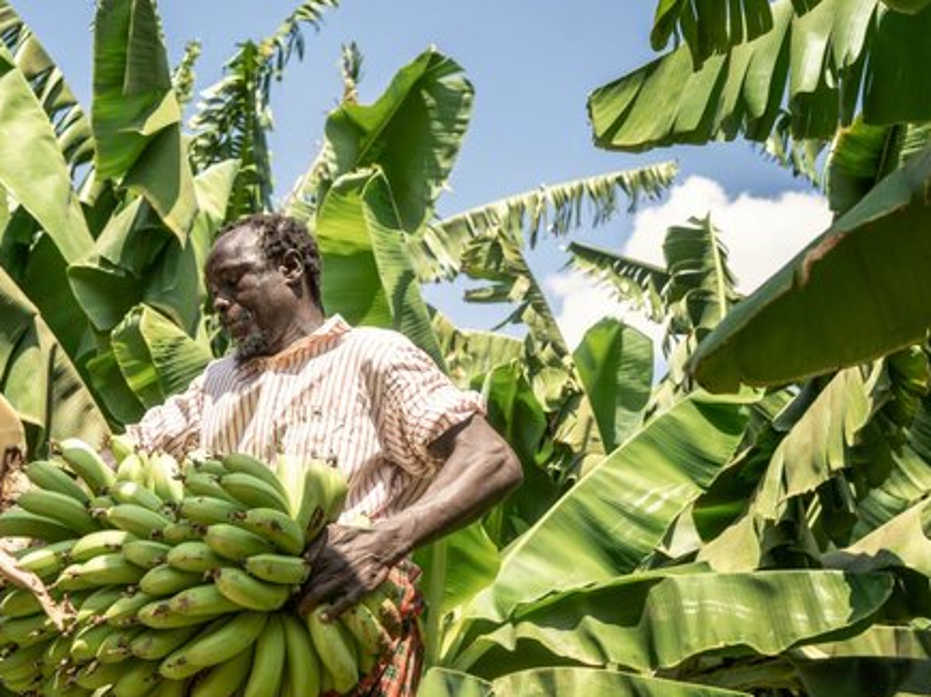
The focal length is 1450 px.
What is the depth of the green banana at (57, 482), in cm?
248.4
